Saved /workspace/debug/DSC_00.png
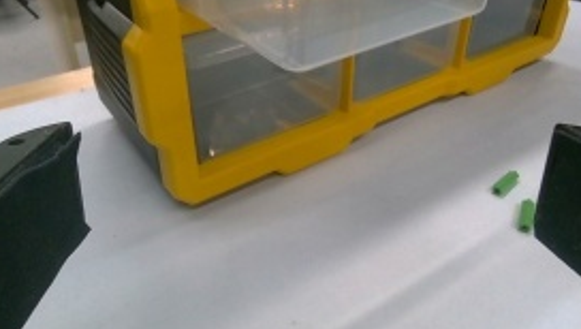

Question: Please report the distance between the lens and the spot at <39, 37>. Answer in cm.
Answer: 230.9

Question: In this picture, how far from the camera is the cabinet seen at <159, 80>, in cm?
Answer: 22.0

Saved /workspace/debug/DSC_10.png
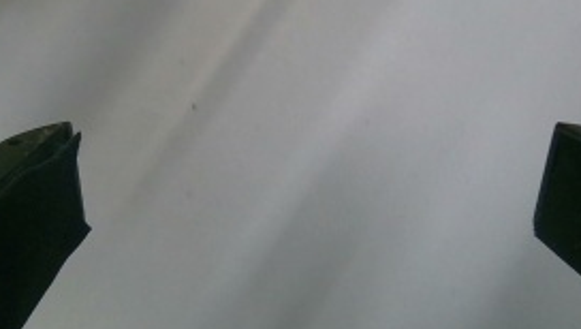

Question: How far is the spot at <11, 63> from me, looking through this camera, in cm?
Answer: 19.5

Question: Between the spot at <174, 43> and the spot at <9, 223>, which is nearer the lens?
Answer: spot at <9, 223>

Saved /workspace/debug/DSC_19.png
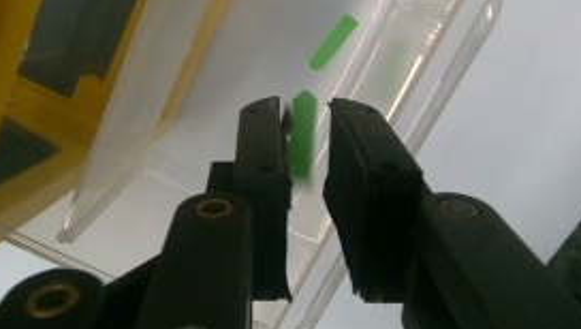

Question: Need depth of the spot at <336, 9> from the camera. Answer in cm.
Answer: 30.0

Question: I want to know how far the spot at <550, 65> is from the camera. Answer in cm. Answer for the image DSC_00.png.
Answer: 44.9

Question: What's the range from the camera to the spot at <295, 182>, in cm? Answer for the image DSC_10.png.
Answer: 17.1

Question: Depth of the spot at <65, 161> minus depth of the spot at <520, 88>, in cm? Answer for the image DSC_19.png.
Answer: -11.8

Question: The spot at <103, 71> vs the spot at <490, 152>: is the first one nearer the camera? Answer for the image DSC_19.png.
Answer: Yep.

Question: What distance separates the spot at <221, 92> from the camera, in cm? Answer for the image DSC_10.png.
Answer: 18.1

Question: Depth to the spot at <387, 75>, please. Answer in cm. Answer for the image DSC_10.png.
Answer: 17.4

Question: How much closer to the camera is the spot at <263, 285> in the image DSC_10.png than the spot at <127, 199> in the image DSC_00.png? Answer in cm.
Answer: 12.7

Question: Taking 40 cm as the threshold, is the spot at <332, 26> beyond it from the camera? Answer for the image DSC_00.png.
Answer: Nope.

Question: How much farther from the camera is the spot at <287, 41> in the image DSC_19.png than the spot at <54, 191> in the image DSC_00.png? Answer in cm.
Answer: 22.9

